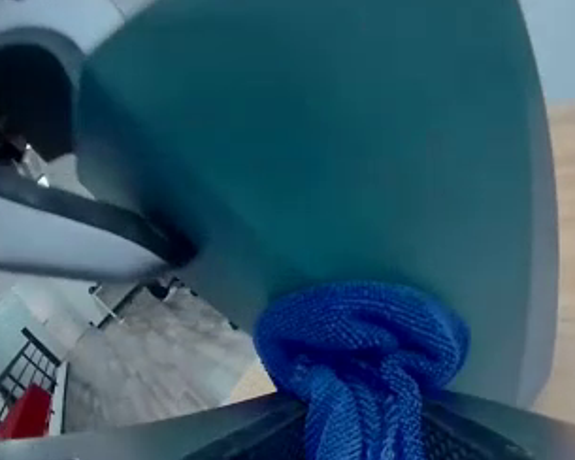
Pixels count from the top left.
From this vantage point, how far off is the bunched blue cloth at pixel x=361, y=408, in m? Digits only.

0.071

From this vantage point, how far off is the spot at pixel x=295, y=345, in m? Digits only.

0.090

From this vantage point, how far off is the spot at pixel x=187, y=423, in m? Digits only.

0.069

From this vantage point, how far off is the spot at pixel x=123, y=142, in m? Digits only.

0.072

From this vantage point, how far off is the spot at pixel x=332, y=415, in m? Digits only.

0.071

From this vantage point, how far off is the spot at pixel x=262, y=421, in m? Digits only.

0.070

